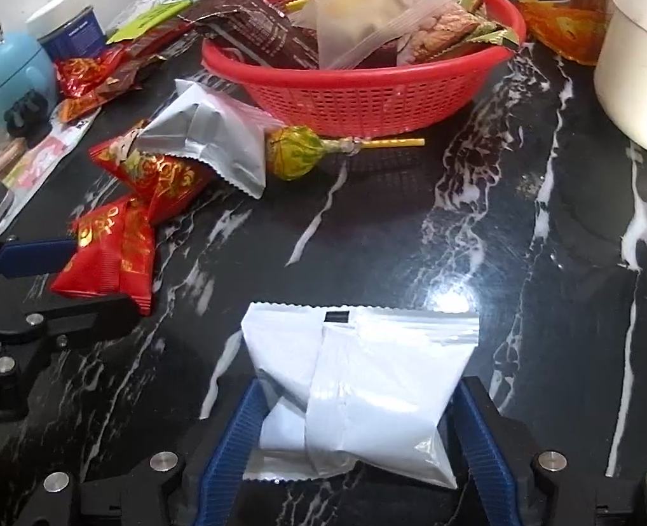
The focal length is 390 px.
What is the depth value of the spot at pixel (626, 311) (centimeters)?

about 12.8 centimeters

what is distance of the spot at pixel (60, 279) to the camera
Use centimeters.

about 15.1 centimeters

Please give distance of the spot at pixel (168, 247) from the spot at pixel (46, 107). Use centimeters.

about 25.3 centimeters

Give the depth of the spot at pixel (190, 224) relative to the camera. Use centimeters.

about 19.0 centimeters

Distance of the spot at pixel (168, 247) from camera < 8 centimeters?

no

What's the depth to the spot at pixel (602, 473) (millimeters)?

about 98 millimeters

